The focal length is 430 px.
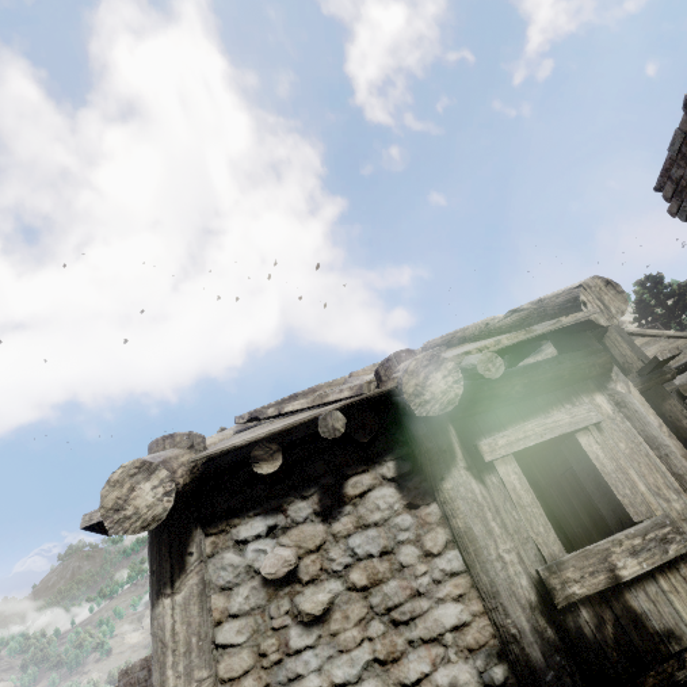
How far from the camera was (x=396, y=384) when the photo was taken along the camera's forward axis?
405 cm

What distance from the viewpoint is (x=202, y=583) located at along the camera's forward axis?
3.71m

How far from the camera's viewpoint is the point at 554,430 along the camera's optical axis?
427 centimetres

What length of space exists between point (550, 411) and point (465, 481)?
140 cm

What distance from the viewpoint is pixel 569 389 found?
15.2 ft

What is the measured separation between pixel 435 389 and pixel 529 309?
249 centimetres

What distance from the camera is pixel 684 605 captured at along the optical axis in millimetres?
3389

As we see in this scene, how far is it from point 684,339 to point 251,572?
2207cm

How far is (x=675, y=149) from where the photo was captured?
1214 cm

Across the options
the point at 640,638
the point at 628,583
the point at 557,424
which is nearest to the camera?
the point at 640,638

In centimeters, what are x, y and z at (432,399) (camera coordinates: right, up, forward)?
(80, -50, 377)

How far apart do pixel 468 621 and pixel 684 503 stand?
237 cm

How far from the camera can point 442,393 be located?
3.78 meters

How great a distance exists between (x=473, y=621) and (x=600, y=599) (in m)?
1.13

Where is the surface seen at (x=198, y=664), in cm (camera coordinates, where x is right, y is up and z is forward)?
(-107, -242, 334)

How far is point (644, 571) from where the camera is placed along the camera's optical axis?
3.47 m

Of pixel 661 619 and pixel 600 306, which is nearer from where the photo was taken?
pixel 661 619

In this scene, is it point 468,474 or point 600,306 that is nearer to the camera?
point 468,474

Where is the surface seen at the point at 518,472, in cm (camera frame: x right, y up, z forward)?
(173, -127, 413)

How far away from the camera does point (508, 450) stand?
4.21m

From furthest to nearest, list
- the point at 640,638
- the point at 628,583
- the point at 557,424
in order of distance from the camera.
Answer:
the point at 557,424 → the point at 628,583 → the point at 640,638

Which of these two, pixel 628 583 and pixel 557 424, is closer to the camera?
pixel 628 583

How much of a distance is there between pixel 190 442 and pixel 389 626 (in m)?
2.53
